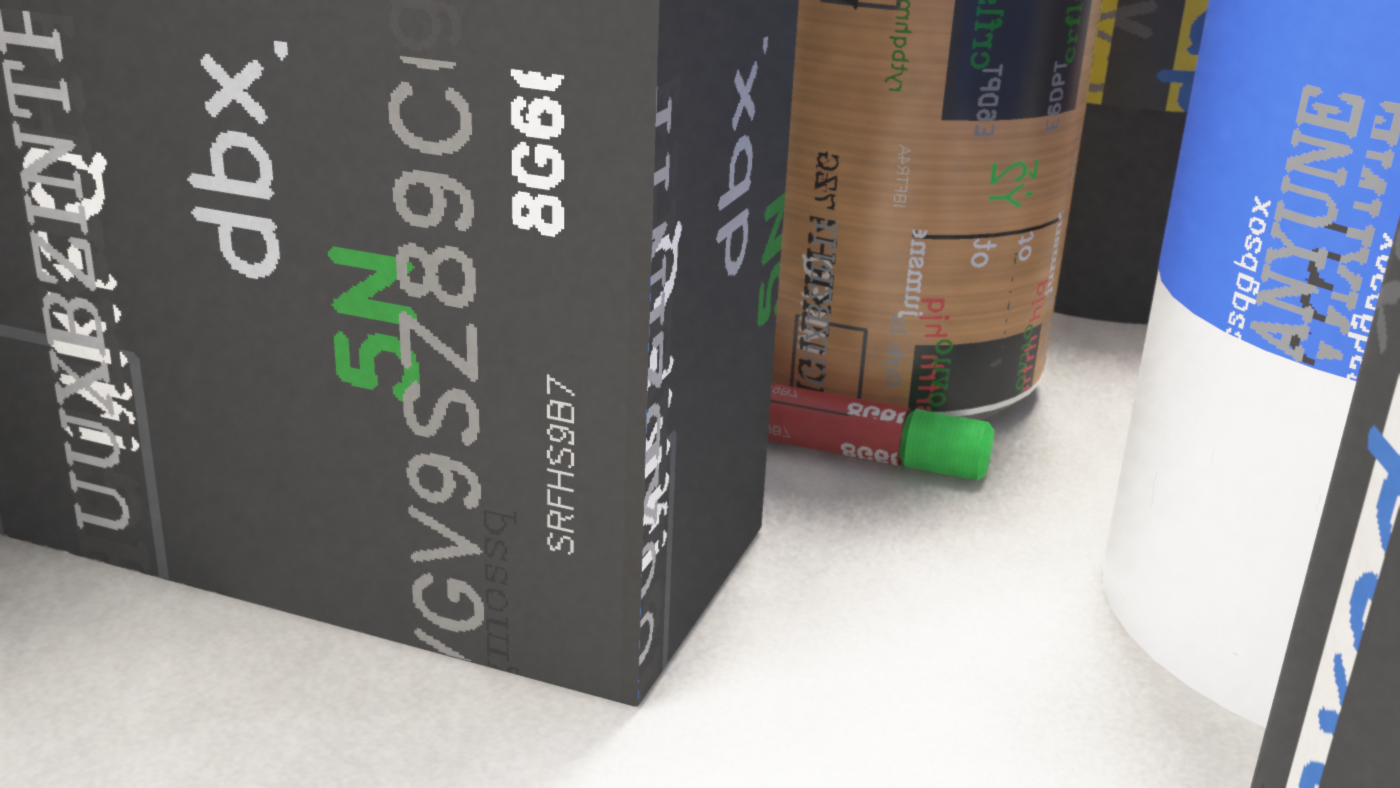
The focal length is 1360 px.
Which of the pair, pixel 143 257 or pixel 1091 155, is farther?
pixel 1091 155

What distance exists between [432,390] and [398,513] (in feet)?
0.052

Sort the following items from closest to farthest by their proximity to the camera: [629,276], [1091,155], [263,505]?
[629,276] < [263,505] < [1091,155]

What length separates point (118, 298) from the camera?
14.6 cm

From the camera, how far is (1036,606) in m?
0.164

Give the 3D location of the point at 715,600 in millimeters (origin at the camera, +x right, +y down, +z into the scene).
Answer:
(2, 25, 162)

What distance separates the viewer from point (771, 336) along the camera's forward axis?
0.164m

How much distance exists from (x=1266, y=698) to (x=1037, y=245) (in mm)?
78

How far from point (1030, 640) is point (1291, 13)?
2.87 inches

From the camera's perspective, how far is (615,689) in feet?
0.464

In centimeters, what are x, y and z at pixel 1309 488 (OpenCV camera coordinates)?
(6.0, 0.9, 13.3)

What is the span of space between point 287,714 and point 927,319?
104mm

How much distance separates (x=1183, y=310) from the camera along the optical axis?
145 millimetres

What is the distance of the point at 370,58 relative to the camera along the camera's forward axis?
4.88 inches

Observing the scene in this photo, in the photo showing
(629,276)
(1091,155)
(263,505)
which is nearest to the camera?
(629,276)

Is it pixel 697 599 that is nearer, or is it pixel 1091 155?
pixel 697 599

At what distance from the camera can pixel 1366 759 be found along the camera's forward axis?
75 millimetres

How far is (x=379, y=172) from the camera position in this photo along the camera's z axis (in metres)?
0.128

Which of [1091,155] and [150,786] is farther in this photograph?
[1091,155]

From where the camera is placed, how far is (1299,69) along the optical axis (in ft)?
0.412

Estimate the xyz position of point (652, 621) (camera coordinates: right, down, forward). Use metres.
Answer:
(-0.005, 0.024, 0.141)

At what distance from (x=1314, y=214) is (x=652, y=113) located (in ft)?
0.205

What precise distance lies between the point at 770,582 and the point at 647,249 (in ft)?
0.194
